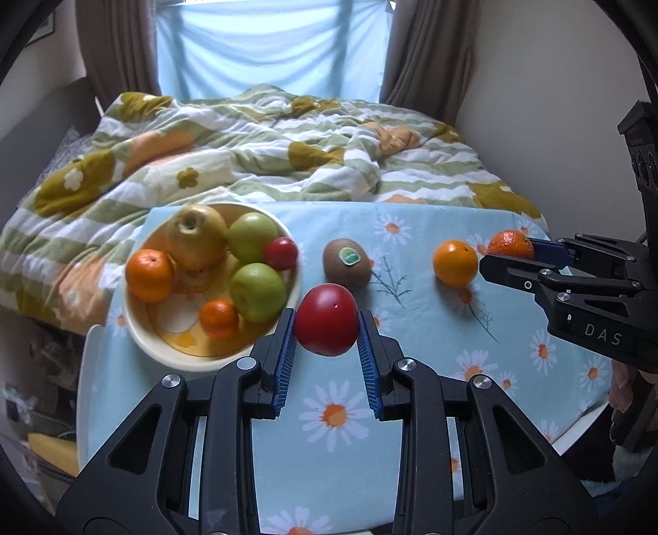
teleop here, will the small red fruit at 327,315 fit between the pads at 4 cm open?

Yes.

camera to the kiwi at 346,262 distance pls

Approx. 25.0 cm.

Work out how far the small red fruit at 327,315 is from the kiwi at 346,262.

Approx. 14.5 cm.

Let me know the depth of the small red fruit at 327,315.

Approx. 10.7 cm.

